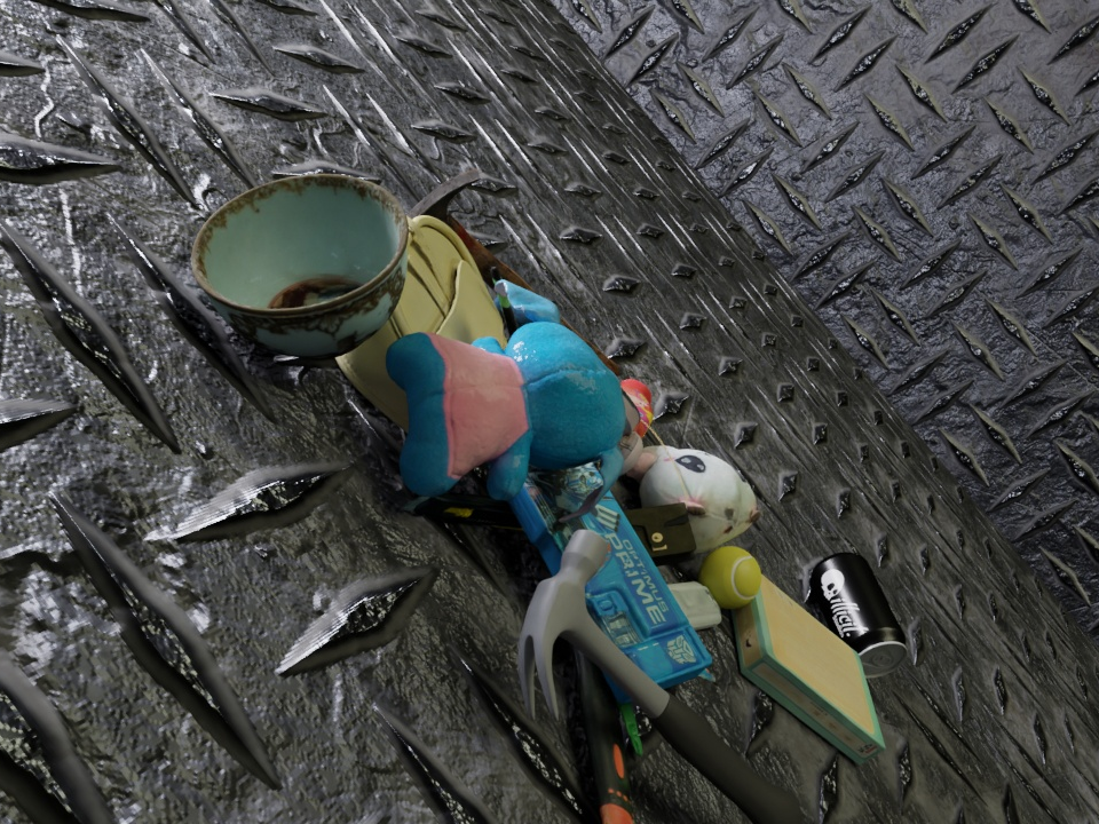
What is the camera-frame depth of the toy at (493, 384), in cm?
82.6
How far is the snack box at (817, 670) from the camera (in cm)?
113.4
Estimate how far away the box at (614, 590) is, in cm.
88.6
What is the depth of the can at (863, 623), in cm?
131.5
